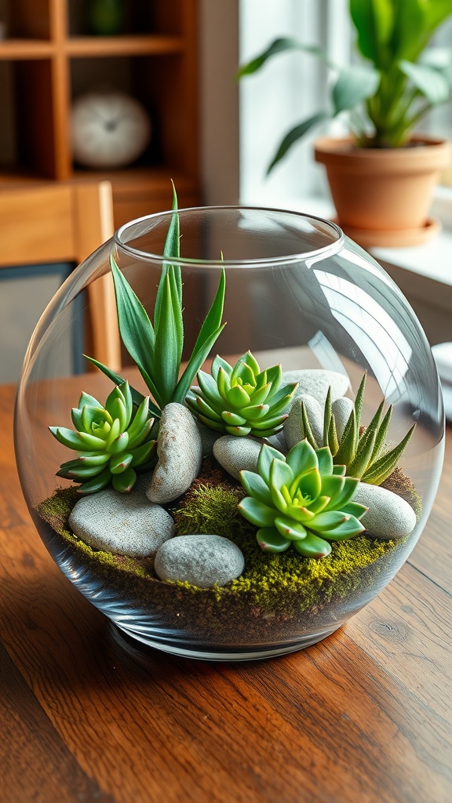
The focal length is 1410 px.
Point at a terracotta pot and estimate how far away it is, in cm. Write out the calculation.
Position in the image: (384, 189)
Endpoints: (316, 160), (430, 198)
Apparent span = sqrt((430 - 316)^2 + (198 - 160)^2) = 120 px
Actual span ≈ 15.6 cm
Depth = focal length * actual span / apparent span = 1410 * 15.6 / 120 = 183.3 cm
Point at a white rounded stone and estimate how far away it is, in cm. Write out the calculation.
Position in the image: (122, 523)
Endpoints: (70, 514), (173, 532)
Apparent span = sqrt((173 - 70)^2 + (532 - 514)^2) = 105 px
Actual span ≈ 6.4 cm
Depth = focal length * actual span / apparent span = 1410 * 6.4 / 105 = 85.9 cm
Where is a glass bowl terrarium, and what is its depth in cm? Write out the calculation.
Position in the image: (231, 432)
Endpoints: (198, 657), (266, 210)
Apparent span = sqrt((266 - 198)^2 + (657 - 210)^2) = 452 px
Actual span ≈ 28.4 cm
Depth = focal length * actual span / apparent span = 1410 * 28.4 / 452 = 88.6 cm
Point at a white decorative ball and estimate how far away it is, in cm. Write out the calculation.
Position in the image: (108, 129)
Endpoints: (71, 132), (151, 126)
Apparent span = sqrt((151 - 71)^2 + (132 - 126)^2) = 80 px
Actual span ≈ 13.0 cm
Depth = focal length * actual span / apparent span = 1410 * 13.0 / 80 = 229.1 cm
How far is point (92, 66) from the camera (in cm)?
246.0
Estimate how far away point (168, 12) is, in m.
2.32
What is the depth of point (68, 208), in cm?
162.1
